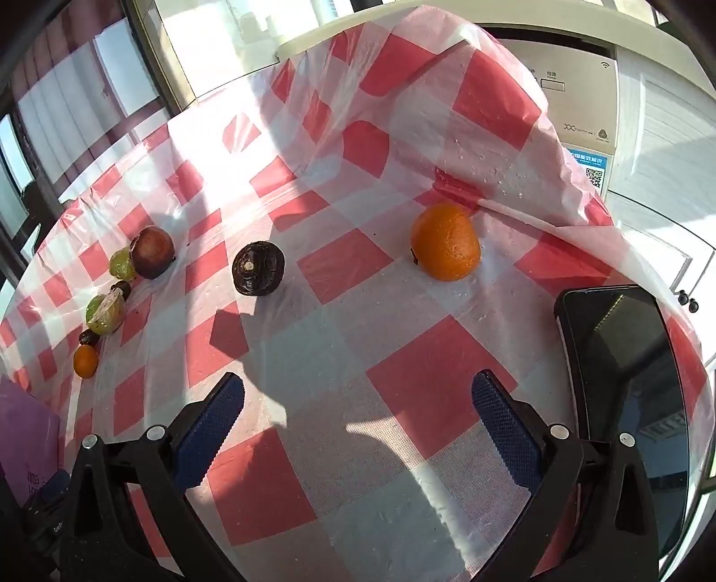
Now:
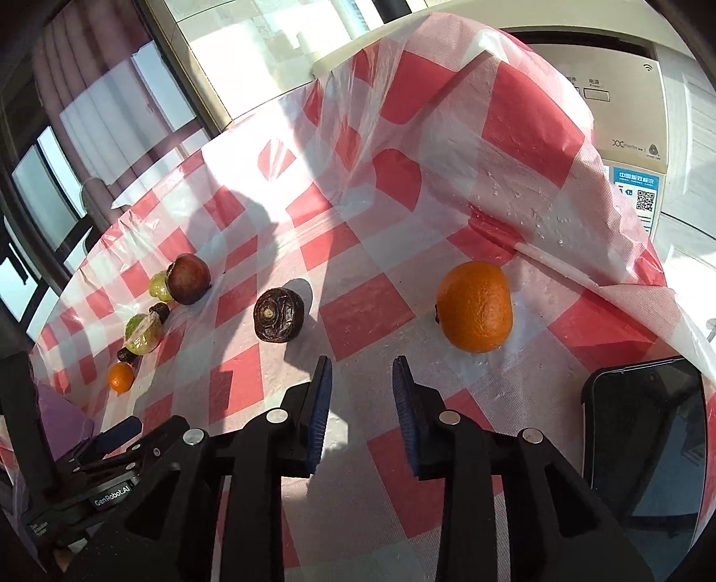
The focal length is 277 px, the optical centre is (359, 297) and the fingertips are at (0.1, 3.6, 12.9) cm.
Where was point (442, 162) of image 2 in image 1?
[412, 131]
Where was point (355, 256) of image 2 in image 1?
[327, 216]
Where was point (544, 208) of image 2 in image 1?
[505, 168]
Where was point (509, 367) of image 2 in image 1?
[485, 296]
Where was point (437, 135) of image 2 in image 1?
[410, 108]
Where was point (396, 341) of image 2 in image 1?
[378, 282]
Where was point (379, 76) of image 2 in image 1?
[358, 56]
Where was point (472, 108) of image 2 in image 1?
[446, 85]
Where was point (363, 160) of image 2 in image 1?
[335, 131]
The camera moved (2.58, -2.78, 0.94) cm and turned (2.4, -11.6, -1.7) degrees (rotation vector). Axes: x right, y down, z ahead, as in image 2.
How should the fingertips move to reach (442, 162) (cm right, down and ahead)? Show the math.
In image 1: (412, 131)
Lens distortion: large, but it mostly cancels out here
With the camera's turn undone = (412, 131) rotated by (-2.4, 11.6, 1.7) degrees = (476, 139)
Disparity in x = 476 - 442 = 34 px
Pixels from centre = 476 - 359 = 117 px
Depth = (focal length × move right - pixels from centre × move ahead) / disparity = (277 × 2.58 - 117 × 0.94) / 34 = (714.66 - 109.98) / 34 = 604.68 / 34 = 17.8 cm
Right of the camera ≈ 6.1 cm
Down from the camera ≈ -9.8 cm
From the fingertips = (right, down, depth) - fingertips = (6.1, -9.8, 17.8) - (0.1, 3.6, 12.9) = (6.0, -13.4, 4.9) cm
Between the fingers? no
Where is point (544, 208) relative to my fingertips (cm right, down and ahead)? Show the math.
In image 1: (505, 168)
Lens distortion: large, but it mostly cancels out here
With the camera's turn undone = (505, 168) rotated by (-2.4, 11.6, 1.7) degrees = (587, 170)
Disparity in x = 587 - 544 = 43 px
Pixels from centre = 587 - 359 = 228 px
Depth = (focal length × move right - pixels from centre × move ahead) / disparity = (277 × 2.58 - 228 × 0.94) / 43 = (714.66 - 214.32) / 43 = 500.34 / 43 = 11.6 cm
Right of the camera ≈ 9.7 cm
Down from the camera ≈ -4.7 cm
From the fingertips = (right, down, depth) - fingertips = (9.7, -4.7, 11.6) - (0.1, 3.6, 12.9) = (9.6, -8.3, -1.3) cm
Between the fingers? no
